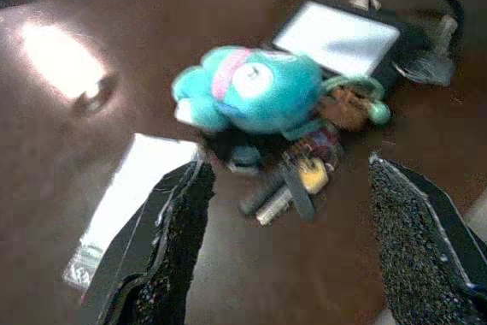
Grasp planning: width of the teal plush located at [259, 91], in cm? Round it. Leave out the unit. 6
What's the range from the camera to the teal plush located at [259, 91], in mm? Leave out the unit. 215
